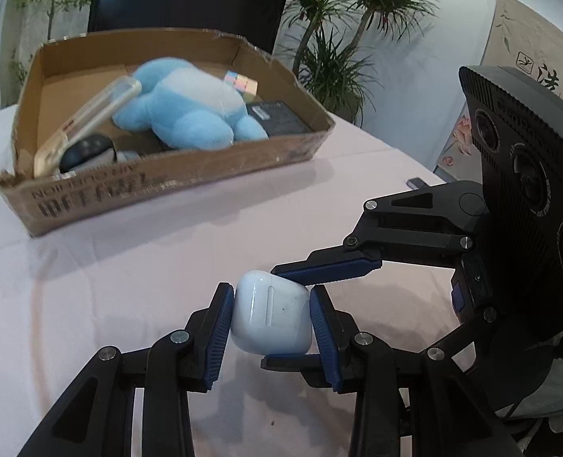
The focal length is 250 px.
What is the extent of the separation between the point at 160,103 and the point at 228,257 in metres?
0.163

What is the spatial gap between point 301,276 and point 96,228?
0.195m

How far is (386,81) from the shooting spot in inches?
59.74

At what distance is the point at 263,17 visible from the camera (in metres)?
1.067

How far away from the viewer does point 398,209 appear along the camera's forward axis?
0.429 feet

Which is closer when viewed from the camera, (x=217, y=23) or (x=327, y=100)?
(x=217, y=23)

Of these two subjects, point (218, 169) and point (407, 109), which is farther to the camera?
point (407, 109)

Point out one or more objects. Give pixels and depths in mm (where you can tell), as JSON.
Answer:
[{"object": "cardboard box", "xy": [170, 192], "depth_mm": 252}, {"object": "pastel cube", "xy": [241, 83], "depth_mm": 340}, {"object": "white earbud case", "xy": [271, 316], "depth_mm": 116}, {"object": "blue plush toy", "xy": [186, 111], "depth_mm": 204}, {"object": "clear flat case", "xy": [86, 123]}, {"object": "dark flat pack", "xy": [280, 118], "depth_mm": 352}]

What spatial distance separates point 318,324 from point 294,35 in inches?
71.53

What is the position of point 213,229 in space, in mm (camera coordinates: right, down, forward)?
(-66, 1, 234)

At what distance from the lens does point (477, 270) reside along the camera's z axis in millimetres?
87

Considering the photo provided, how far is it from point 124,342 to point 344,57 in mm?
1721

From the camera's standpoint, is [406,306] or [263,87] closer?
[406,306]

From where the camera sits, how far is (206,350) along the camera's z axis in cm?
7.4

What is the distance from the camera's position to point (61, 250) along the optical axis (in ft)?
0.521

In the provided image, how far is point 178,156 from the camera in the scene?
7.83 inches

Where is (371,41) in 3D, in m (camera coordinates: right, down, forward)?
(0.714, -1.426, 1.423)

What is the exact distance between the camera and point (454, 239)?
10.1cm
